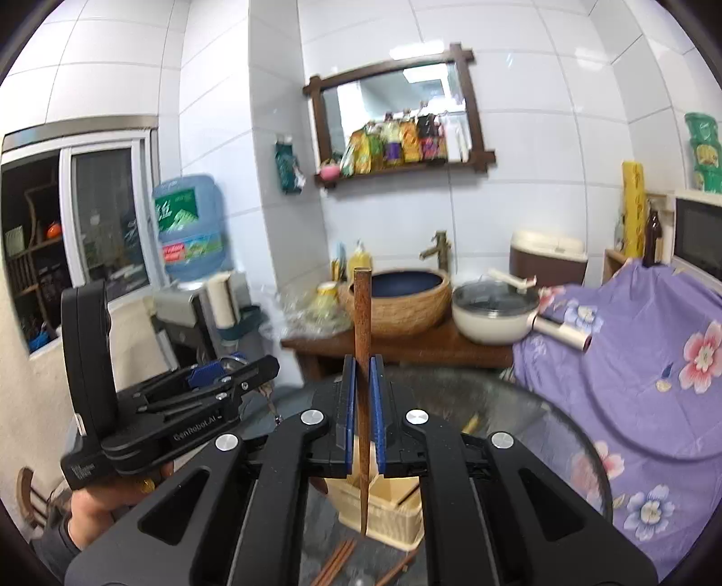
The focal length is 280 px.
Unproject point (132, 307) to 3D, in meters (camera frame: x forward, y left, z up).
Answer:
(0.851, 0.933, -0.066)

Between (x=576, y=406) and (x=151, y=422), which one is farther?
(x=576, y=406)

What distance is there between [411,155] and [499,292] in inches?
23.80

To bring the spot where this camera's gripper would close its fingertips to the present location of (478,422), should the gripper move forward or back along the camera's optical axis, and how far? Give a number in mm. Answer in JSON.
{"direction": "forward", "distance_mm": 360}

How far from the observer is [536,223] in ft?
3.068

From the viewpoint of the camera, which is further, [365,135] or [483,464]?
[365,135]

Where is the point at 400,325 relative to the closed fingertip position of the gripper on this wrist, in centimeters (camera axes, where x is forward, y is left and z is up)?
(71.2, -11.9, -6.9)

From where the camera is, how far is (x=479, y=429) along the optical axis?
0.469 meters

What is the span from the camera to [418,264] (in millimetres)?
1188

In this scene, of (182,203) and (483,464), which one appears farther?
(182,203)

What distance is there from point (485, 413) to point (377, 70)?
1274 millimetres

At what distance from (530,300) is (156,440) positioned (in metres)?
0.848

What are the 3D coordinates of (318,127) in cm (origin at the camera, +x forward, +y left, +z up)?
(111.3, 19.5, 75.3)

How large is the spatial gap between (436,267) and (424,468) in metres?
1.124

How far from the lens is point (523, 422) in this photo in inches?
17.77

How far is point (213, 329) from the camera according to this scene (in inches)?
34.71

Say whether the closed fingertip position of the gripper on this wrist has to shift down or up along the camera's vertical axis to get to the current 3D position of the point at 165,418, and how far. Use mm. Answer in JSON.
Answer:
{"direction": "down", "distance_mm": 29}

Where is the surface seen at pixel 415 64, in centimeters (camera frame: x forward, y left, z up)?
(84.8, -22.6, 93.7)

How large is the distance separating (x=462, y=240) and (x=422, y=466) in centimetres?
112.4

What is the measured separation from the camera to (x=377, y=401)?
9.2 centimetres

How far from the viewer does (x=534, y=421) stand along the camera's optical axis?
0.443 m

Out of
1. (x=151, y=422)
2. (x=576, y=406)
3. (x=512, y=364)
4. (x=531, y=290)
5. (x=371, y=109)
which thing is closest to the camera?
(x=151, y=422)

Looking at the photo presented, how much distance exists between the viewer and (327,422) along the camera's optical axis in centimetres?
7.8

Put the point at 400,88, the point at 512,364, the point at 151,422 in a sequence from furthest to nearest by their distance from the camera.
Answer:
1. the point at 400,88
2. the point at 512,364
3. the point at 151,422

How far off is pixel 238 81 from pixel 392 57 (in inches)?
26.14

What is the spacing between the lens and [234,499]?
0.165 feet

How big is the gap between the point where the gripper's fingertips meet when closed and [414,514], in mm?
210
